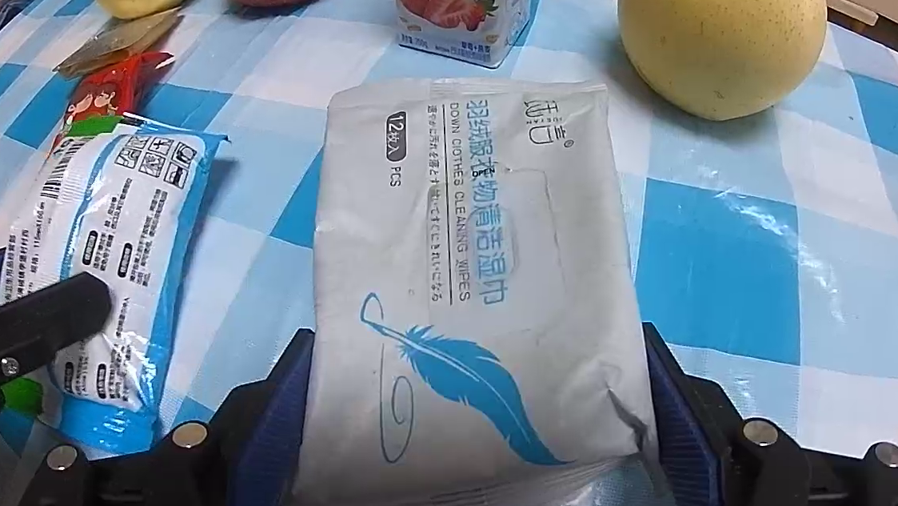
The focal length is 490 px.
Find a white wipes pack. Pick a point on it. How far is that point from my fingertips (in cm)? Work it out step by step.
Where the fingertips would meet: pixel (478, 342), depth ≈ 12.9 cm
White wipes pack: pixel (475, 262), depth ≈ 12.0 cm
Ahead = object depth - fingertip depth = 12.0 - 12.9 = -0.9 cm
Right of the fingertips ≈ -0.1 cm
Down from the fingertips ≈ -2.3 cm
Straight-line distance = sqrt(ahead^2 + right^2 + down^2) = sqrt((-0.9)^2 + (-0.1)^2 + (-2.3)^2) = 2.5 cm
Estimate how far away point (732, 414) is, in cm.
7.8
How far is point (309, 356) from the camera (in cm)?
10.4
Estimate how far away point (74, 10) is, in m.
0.26
